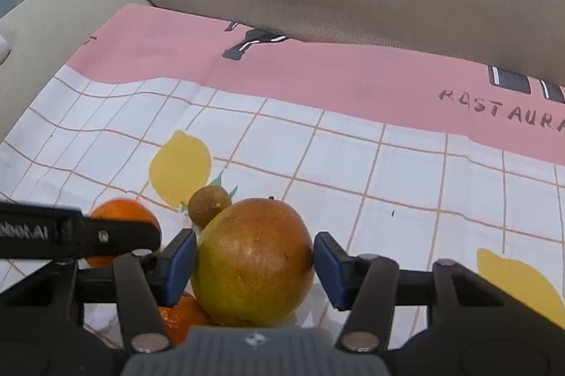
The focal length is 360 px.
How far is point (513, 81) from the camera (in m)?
0.267
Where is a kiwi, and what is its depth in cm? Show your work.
Location: (207, 202)
Endpoints: (190, 218), (224, 188)
Span in pixels = √((224 − 190)² + (218 − 188)²) = 45 px
Physical span ≈ 2.7 cm
Distance = focal length × physical span ÷ span in pixels = 360 × 2.7 ÷ 45 = 21.6 cm
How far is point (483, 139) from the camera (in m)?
0.230
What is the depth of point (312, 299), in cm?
18.0
